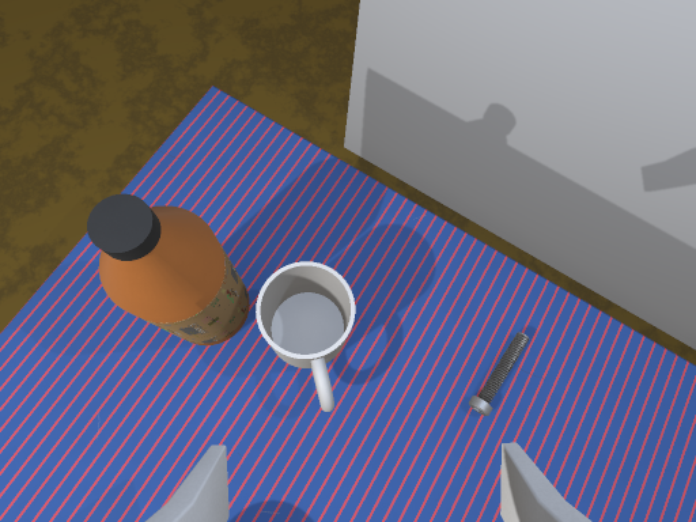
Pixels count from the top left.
The lateral correction needed for the bolt is to the right.
Distance from the claw tips to the mug is estimated at 27 cm.
The fingertips would draw even with the bottle after a forward move of 12 cm.
With respect to the fingers, the bottle is located on the left.
Judging by the wrist camera, the tool tip reaches alignment with the bottle by moving up.
